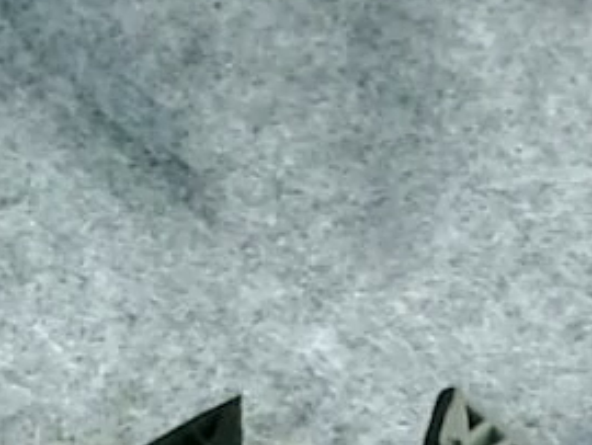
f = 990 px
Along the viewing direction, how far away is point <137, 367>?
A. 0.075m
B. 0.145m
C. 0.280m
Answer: B
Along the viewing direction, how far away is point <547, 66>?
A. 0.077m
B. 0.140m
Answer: B
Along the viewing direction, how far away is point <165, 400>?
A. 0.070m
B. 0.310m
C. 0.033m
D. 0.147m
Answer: D
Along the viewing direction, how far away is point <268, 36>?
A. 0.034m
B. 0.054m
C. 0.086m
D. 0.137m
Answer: D
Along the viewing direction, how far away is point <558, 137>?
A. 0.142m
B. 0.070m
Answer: A
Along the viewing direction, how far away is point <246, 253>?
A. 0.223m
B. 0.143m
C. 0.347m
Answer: B
